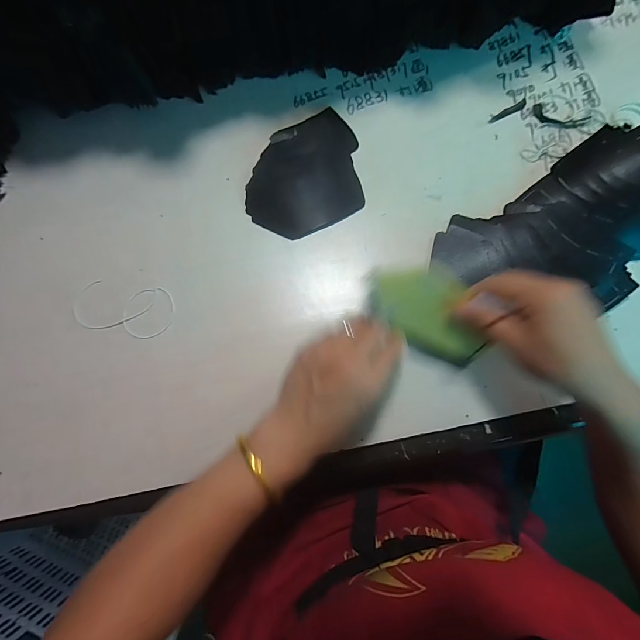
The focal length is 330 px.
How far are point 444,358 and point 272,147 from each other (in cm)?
32.5

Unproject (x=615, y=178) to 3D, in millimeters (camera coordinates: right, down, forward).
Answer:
(313, -149, 347)

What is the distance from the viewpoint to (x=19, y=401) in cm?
33.8

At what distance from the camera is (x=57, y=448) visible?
0.329 m

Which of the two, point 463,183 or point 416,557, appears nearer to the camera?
point 416,557

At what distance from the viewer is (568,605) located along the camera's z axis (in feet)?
0.578

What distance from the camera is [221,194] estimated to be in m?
0.397

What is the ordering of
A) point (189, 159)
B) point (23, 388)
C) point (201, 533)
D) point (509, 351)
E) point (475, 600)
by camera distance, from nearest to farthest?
point (475, 600)
point (201, 533)
point (509, 351)
point (23, 388)
point (189, 159)

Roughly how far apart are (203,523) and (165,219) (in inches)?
12.71

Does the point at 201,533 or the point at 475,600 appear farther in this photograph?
the point at 201,533

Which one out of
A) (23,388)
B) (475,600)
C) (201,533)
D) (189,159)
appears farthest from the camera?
(189,159)

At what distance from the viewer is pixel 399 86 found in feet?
1.425

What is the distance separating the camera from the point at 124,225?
388 millimetres

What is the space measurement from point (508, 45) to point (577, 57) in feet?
0.297

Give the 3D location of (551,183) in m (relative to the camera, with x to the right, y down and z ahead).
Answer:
(0.263, -0.154, 0.372)

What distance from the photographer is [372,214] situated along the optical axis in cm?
38.7

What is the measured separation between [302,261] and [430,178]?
18.9 cm

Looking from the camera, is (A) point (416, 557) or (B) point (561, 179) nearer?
(A) point (416, 557)

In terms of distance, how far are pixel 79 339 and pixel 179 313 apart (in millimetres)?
106

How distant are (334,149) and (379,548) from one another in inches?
17.36

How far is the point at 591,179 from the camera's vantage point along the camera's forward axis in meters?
0.356

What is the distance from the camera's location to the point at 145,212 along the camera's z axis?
1.282 ft

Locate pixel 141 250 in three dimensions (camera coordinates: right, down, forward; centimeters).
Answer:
(-20.7, -8.1, 38.2)
